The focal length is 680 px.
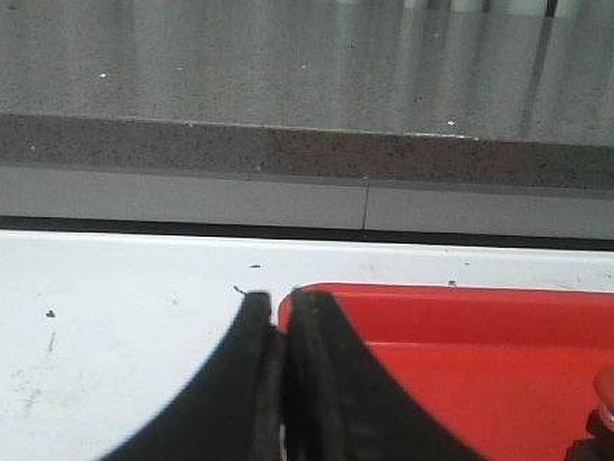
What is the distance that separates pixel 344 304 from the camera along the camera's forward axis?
428 millimetres

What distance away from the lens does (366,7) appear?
1.075 meters

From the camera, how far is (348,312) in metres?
0.428

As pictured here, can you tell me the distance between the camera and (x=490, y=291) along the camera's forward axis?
1.454 ft

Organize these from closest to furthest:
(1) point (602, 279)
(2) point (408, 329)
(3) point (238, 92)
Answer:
(2) point (408, 329) < (1) point (602, 279) < (3) point (238, 92)

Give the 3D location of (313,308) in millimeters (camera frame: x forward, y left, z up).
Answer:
(111, -1, -13)

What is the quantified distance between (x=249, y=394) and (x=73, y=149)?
17.96 inches

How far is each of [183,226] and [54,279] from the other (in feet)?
0.382

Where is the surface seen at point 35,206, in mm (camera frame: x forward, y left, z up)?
(530, 212, 19)

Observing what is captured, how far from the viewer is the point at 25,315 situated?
1.414 feet

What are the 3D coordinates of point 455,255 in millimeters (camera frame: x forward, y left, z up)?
(552, -119, -20)

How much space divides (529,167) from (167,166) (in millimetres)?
279

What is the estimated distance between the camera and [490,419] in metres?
0.380

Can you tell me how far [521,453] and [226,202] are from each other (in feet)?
0.931

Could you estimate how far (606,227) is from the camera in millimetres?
579

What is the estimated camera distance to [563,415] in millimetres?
389

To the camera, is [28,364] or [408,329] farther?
[408,329]

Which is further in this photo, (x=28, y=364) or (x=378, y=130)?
(x=378, y=130)

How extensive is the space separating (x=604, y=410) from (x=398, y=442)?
0.250 metres

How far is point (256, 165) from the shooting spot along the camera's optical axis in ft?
1.696

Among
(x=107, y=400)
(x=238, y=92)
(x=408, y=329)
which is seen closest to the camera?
(x=107, y=400)

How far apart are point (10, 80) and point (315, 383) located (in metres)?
0.547

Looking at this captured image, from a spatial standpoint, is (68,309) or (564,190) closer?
(68,309)
